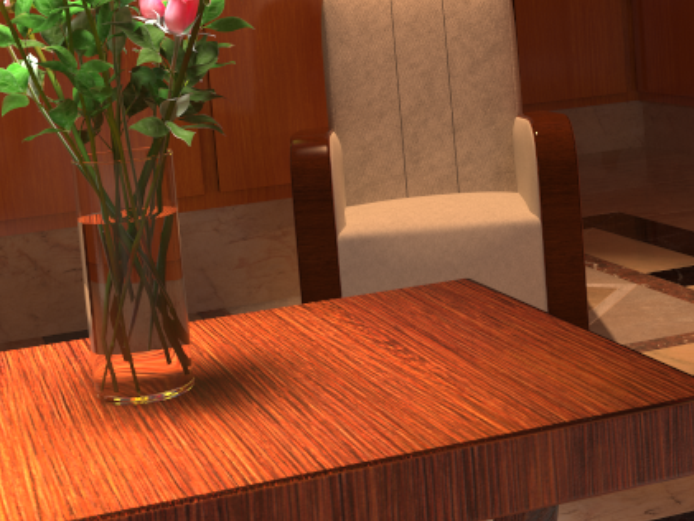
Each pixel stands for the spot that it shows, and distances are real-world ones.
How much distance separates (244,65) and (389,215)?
0.93 m

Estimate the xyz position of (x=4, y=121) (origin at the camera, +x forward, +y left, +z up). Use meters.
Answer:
(4.30, 1.01, 0.41)

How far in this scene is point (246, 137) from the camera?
4539mm

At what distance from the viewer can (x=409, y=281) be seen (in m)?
3.76

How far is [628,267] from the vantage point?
471 cm

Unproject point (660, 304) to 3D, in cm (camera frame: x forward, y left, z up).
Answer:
(420, -90, -12)

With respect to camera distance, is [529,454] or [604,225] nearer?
[529,454]

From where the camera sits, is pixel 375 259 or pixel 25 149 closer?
pixel 375 259

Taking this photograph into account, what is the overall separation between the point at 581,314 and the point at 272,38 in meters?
1.38

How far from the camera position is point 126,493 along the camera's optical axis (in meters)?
1.44

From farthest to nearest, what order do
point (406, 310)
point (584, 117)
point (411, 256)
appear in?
1. point (584, 117)
2. point (411, 256)
3. point (406, 310)

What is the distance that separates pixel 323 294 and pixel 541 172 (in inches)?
25.1

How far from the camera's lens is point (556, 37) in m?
7.21

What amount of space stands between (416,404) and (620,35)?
19.6ft

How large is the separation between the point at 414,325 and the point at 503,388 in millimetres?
336

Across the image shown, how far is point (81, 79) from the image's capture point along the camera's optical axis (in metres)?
1.63

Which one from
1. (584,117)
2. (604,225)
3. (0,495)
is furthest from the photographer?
(584,117)

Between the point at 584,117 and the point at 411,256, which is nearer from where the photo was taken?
the point at 411,256

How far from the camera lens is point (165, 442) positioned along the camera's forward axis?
1.59 meters

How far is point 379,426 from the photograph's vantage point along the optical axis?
5.17 ft

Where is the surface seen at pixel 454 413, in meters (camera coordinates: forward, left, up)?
(1.60, -0.12, -0.16)

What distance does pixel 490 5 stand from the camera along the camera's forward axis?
4.09 m

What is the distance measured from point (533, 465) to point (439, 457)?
106 millimetres
